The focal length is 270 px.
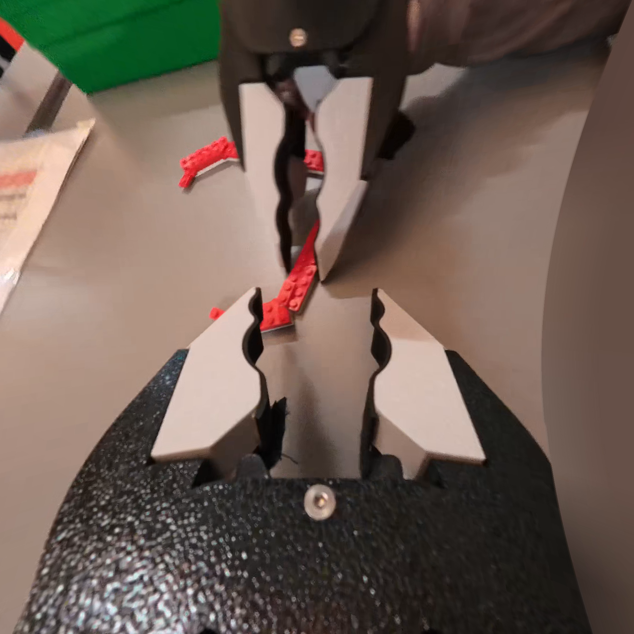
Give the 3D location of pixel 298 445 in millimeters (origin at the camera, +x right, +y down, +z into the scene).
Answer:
(-11, 72, 150)

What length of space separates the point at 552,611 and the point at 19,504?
28.2cm

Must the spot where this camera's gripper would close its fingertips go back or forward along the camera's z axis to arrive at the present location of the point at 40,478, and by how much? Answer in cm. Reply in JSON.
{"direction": "forward", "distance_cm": 2.8}

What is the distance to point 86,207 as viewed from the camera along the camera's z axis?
0.880ft

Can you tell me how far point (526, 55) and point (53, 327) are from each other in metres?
0.431

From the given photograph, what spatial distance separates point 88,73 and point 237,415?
19.04 inches

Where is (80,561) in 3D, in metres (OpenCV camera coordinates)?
(-0.040, 0.042, 0.045)

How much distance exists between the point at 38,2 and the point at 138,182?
0.203 m

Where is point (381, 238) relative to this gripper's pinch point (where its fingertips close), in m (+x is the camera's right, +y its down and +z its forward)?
(0.044, -0.038, 0.028)

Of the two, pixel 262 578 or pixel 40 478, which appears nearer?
pixel 262 578

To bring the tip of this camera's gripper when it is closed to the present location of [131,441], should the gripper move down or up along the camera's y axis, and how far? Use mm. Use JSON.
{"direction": "down", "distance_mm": 45}

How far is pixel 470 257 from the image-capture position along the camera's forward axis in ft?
0.533

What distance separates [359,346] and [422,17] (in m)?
0.175

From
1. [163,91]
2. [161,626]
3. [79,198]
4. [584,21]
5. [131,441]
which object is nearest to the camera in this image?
[161,626]

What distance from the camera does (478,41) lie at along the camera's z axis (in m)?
0.170

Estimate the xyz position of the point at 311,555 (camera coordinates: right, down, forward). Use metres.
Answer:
(-0.001, 0.039, 0.043)

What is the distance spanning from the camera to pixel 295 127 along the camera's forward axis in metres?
0.148

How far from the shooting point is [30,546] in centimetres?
16.6

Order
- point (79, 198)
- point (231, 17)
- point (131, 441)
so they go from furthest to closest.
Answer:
point (79, 198) → point (231, 17) → point (131, 441)

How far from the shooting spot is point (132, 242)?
23.6 centimetres

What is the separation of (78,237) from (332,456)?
0.996ft

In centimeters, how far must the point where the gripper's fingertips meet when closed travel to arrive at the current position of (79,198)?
29.5

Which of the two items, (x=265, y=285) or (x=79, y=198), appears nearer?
(x=265, y=285)

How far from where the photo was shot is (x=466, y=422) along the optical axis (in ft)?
0.225

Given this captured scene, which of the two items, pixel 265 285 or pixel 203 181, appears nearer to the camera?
pixel 265 285

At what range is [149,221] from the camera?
24.0 cm

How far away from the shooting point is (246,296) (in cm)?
12.2
